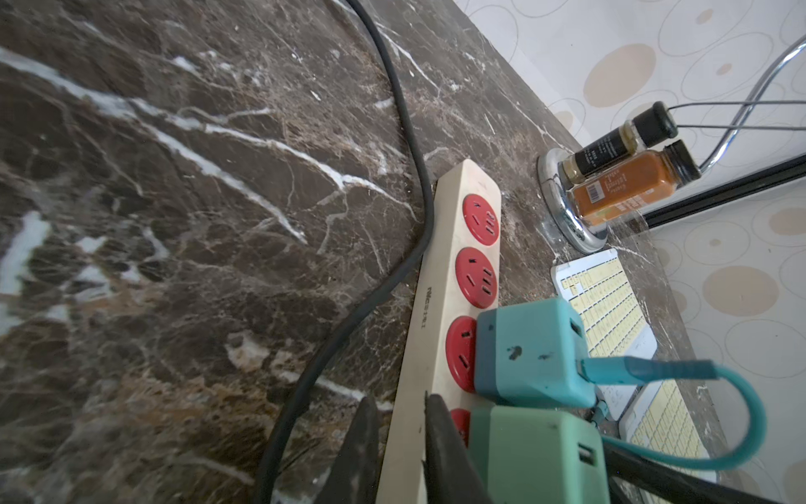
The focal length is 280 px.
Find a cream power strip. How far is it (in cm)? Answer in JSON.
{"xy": [457, 284], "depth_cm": 16.4}
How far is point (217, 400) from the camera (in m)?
0.11
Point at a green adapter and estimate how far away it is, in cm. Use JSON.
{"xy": [535, 450], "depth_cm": 9.9}
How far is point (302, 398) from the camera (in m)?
0.12
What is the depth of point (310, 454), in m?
0.12
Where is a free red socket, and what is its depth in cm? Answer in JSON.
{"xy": [477, 211], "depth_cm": 19.8}
